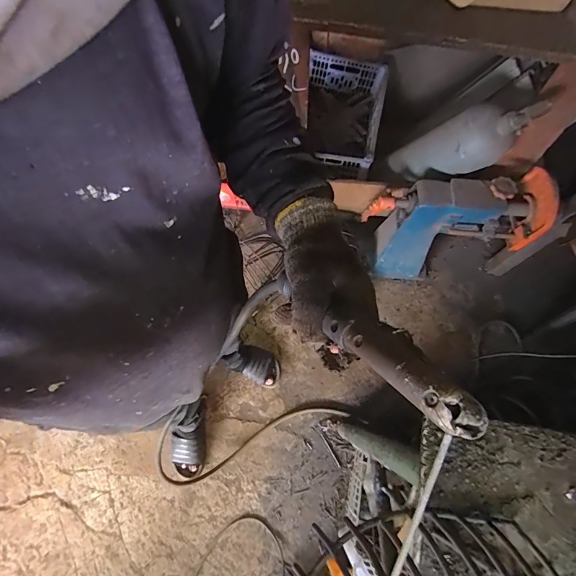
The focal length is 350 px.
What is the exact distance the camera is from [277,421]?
1169mm

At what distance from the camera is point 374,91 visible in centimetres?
133.1

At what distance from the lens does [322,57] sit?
131.1cm

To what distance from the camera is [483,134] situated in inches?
33.29

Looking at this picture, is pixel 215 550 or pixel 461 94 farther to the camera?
pixel 461 94

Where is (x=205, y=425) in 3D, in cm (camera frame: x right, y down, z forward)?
(-27.3, 45.5, 116.5)

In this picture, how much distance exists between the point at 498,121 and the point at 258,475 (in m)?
1.182

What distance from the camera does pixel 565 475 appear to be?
12.26 inches

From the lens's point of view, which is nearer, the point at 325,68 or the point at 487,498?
the point at 487,498

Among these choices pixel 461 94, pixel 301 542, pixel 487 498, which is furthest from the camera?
pixel 461 94

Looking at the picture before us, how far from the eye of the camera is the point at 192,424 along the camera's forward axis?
41.58 inches

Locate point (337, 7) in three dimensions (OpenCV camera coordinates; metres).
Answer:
(0.117, -0.666, 0.838)

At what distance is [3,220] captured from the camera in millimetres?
172

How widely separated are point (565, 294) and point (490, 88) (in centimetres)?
76.5

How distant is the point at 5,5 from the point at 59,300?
142 millimetres

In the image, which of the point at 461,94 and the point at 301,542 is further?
the point at 461,94

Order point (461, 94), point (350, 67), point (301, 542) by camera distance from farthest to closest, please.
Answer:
point (350, 67) > point (461, 94) > point (301, 542)

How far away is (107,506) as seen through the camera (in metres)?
1.092

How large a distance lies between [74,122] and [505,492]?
41.3cm

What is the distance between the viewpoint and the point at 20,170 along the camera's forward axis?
164mm

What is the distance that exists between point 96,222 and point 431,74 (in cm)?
144.4

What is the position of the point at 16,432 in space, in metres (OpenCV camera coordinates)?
(-0.899, 0.477, 1.167)

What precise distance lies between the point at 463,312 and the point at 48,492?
148.0 centimetres
